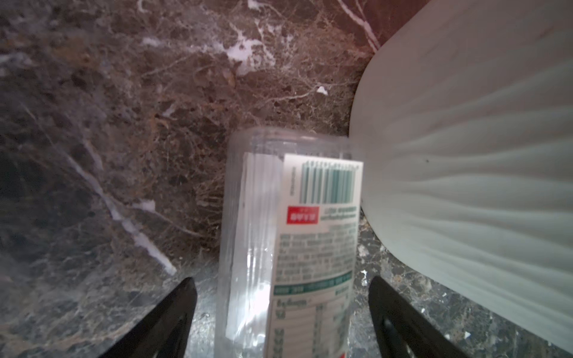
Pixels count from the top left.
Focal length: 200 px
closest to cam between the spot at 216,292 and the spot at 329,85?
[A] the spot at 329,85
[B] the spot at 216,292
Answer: B
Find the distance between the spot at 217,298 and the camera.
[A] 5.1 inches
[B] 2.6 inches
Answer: A
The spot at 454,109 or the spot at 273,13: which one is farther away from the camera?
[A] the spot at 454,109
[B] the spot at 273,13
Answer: B
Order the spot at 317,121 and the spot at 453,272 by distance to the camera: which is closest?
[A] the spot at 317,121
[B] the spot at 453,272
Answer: B
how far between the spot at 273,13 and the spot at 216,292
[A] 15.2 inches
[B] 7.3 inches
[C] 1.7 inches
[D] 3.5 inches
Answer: B
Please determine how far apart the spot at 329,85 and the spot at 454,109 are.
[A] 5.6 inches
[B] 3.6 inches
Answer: B
